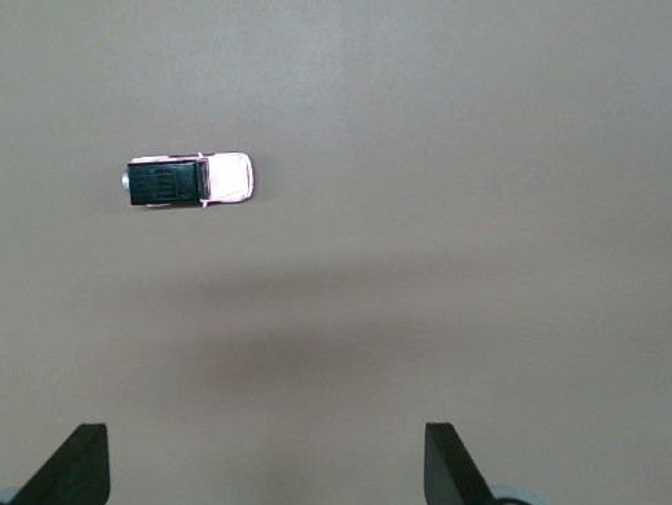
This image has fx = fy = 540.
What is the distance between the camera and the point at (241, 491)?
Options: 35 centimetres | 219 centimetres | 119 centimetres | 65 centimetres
65 centimetres
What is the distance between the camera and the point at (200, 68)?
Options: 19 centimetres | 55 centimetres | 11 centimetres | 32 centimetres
55 centimetres
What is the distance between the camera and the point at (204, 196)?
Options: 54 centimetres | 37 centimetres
54 centimetres
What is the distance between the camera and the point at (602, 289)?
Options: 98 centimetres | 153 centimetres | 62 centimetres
62 centimetres
